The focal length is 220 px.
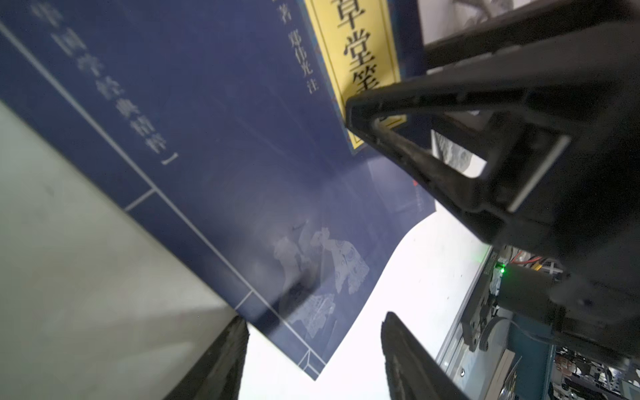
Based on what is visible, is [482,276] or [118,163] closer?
[118,163]

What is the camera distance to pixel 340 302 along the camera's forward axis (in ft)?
0.446

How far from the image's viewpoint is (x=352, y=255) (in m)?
0.137

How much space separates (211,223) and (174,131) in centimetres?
3.2

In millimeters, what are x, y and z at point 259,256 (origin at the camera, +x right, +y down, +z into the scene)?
(-25, 24, 98)

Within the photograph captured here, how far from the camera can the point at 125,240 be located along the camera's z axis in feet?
0.229

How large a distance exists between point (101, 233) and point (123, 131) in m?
0.029

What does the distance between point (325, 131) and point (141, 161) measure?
0.226ft

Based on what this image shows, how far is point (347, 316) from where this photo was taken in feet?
0.465

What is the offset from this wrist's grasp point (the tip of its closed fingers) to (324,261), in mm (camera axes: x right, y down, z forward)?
(4, -17, 28)

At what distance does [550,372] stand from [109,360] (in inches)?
28.11

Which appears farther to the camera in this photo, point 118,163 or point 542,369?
point 542,369

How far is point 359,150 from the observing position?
0.388ft

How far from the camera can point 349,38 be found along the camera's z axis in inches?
3.57

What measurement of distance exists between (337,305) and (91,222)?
11.7 cm

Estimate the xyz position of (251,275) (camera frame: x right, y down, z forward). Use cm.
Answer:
(-2.8, 3.2, 9.7)

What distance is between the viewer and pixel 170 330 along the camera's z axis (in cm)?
8.1

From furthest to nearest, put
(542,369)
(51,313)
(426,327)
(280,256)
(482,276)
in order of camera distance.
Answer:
(542,369) → (482,276) → (426,327) → (280,256) → (51,313)

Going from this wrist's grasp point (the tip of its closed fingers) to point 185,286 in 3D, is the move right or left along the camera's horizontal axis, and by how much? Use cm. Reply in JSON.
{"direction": "left", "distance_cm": 4.9}

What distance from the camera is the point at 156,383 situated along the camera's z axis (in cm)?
8.0

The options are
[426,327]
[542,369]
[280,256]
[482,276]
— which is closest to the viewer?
[280,256]

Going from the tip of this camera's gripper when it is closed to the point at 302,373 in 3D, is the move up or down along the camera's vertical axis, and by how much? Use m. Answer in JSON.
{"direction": "down", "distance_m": 0.041}

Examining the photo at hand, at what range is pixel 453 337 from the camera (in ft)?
0.911

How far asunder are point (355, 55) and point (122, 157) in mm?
91

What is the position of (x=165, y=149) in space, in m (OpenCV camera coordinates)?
(-0.047, -0.014, 0.069)

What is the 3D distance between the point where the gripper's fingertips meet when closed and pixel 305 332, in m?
0.032

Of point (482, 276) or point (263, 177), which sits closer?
point (263, 177)
